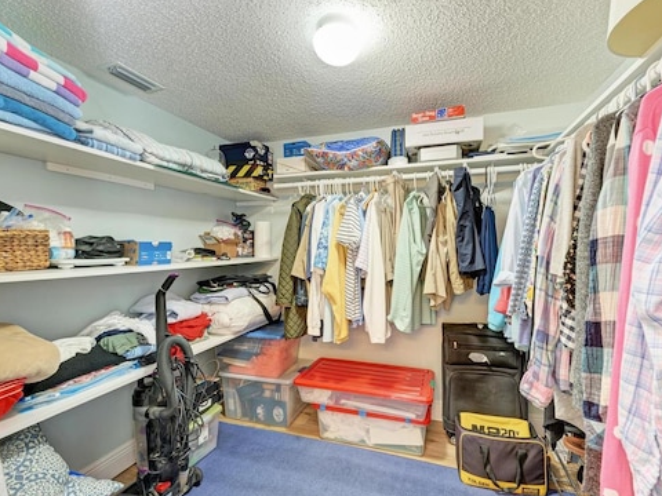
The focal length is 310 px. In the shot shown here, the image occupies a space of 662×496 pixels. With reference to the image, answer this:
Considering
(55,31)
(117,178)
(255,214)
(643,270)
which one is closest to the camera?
(643,270)

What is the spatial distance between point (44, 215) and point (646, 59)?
82.8 inches

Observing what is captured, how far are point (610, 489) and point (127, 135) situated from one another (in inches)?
83.3

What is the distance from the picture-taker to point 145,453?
1505mm

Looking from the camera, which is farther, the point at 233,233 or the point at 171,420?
the point at 233,233

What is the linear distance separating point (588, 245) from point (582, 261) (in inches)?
1.6

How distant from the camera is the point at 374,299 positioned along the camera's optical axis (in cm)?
185

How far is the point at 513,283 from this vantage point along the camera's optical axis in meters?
1.28

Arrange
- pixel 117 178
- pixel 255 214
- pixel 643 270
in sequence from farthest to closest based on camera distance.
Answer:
pixel 255 214
pixel 117 178
pixel 643 270

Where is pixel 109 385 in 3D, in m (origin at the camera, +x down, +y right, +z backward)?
(0.57, -0.91, -1.35)

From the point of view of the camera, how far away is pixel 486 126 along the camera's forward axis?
208cm

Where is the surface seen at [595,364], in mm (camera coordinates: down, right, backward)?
(277, 633, -696)

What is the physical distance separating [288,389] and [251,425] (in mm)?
371

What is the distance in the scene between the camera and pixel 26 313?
1.45 metres

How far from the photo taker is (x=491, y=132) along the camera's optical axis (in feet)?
6.81

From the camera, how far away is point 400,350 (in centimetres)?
231

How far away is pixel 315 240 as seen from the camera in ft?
6.44

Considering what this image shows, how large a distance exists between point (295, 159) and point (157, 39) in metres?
1.08

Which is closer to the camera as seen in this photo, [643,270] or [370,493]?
[643,270]

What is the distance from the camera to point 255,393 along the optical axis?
2262 mm

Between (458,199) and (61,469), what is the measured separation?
215 centimetres

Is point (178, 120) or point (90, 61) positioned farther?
point (178, 120)

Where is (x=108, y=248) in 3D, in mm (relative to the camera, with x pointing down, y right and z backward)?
(1, -1016, -1493)
